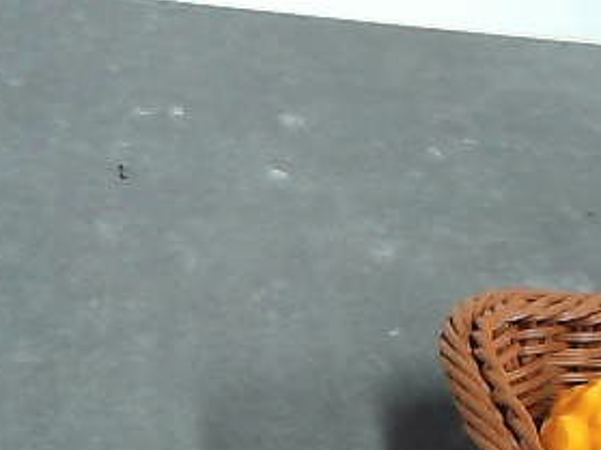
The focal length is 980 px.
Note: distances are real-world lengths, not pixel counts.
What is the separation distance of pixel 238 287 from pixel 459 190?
167 mm

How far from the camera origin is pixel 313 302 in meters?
0.401

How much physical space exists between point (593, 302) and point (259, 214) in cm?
19.4

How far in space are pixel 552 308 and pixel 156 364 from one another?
0.139 metres

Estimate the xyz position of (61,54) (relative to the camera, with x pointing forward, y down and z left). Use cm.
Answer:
(60.0, -10.3, 14.5)

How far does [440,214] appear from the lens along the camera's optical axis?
493 millimetres

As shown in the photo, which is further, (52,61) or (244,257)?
(52,61)

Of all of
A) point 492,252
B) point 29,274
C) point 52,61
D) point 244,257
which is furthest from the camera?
point 52,61

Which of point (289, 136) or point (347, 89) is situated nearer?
point (289, 136)

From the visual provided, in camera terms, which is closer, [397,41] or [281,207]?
[281,207]

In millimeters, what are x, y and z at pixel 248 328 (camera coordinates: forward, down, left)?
(377, 40, 20)

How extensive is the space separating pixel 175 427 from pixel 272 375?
0.048 m

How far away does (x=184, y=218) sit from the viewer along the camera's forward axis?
0.446m

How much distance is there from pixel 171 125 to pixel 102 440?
25.7 cm

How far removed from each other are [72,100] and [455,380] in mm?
345

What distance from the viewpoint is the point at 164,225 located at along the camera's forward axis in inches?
17.19

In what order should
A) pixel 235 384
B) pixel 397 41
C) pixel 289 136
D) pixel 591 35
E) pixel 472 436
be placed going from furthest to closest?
pixel 591 35 → pixel 397 41 → pixel 289 136 → pixel 235 384 → pixel 472 436

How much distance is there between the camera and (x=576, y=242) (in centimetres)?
48.9

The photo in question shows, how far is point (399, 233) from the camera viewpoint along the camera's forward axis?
1.532 ft

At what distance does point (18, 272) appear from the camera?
0.385 meters

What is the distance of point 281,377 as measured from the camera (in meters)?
0.352

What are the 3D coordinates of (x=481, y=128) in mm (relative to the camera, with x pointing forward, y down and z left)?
(603, -58, -109)

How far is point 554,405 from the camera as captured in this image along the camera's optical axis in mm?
283
